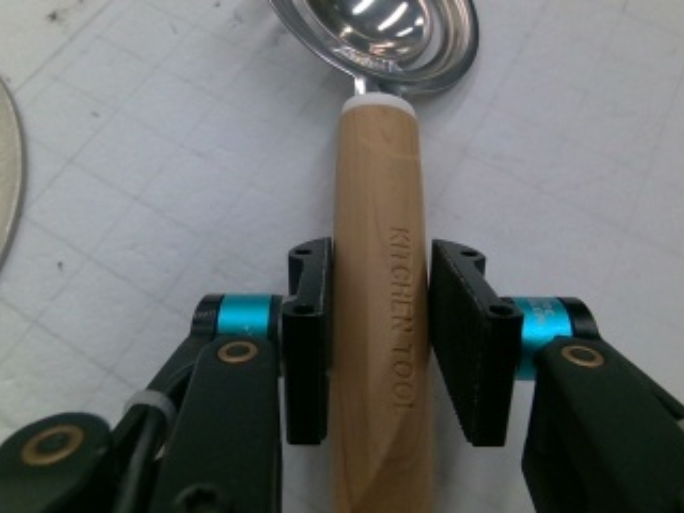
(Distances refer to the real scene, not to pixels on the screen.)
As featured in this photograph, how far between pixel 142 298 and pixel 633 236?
0.131 meters

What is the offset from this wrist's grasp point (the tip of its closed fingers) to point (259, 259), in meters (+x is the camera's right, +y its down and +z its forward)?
(-0.030, -0.007, 0.006)

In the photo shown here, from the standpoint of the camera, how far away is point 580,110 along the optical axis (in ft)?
0.468

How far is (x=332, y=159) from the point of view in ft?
0.435

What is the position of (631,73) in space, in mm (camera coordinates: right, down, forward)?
(93, -59, 149)

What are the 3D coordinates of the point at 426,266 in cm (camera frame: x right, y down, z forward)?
(1.7, 0.2, 9.5)

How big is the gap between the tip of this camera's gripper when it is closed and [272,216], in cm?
3.5

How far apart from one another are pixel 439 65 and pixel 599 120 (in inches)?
2.09

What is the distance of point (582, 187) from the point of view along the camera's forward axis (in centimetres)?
13.2

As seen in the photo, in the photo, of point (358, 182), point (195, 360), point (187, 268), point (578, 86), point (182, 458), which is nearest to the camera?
point (182, 458)

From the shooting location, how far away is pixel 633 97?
0.145m

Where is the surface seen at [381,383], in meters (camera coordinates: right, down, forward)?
(0.007, 0.022, 0.081)

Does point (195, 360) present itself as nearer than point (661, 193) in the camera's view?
Yes

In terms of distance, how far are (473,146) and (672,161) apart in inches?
2.33

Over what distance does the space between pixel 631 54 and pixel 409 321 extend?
0.132 meters

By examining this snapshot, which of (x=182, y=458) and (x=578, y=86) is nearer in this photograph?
(x=182, y=458)

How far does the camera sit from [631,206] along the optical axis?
0.130 meters

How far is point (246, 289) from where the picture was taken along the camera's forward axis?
11.7cm

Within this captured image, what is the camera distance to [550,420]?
65 mm

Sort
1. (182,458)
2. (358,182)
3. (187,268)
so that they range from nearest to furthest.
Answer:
(182,458) → (358,182) → (187,268)

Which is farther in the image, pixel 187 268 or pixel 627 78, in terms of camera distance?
pixel 627 78

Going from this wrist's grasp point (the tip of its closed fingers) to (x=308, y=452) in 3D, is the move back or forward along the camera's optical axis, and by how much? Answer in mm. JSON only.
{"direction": "back", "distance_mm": 19}

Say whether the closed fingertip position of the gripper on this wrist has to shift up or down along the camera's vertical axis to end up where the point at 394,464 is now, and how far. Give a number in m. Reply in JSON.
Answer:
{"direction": "down", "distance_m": 0.027}

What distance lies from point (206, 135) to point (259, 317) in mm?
77

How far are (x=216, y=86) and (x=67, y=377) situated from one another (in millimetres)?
91

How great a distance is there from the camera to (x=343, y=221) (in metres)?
0.095

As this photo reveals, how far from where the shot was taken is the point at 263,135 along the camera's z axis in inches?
5.31
